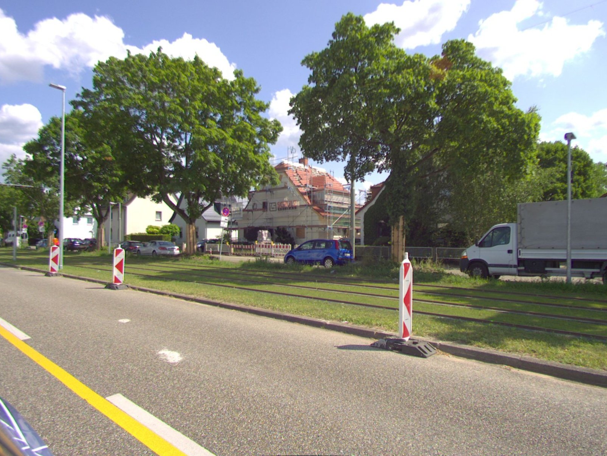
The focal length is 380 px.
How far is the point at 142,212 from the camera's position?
62618 mm

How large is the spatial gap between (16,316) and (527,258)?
14240mm

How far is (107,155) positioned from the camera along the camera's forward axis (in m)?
36.0

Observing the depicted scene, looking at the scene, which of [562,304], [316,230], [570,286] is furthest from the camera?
[316,230]

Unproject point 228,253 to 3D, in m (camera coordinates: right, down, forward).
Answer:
(-7.30, 2.42, 37.06)

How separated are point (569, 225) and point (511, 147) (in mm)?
3154

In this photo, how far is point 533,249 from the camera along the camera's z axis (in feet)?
42.0

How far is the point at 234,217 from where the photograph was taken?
4465 cm

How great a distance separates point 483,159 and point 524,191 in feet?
26.7

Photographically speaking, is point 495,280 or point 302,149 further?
point 302,149

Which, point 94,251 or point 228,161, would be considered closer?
point 228,161

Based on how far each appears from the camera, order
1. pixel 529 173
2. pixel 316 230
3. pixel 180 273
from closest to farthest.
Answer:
1. pixel 529 173
2. pixel 180 273
3. pixel 316 230

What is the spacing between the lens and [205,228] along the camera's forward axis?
5019 centimetres

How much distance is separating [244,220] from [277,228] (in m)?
7.46

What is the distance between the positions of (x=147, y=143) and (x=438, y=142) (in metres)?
18.5

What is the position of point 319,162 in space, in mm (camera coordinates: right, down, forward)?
(803, -3274, 19362)

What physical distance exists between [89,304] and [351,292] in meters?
6.60

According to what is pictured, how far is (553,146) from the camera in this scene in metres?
38.1

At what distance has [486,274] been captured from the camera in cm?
1381

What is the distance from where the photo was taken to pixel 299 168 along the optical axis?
43.8 metres

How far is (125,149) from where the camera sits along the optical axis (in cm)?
2460

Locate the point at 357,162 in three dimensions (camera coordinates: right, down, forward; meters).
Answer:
(3.06, -3.56, 21.29)

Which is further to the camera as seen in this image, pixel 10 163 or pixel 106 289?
pixel 10 163
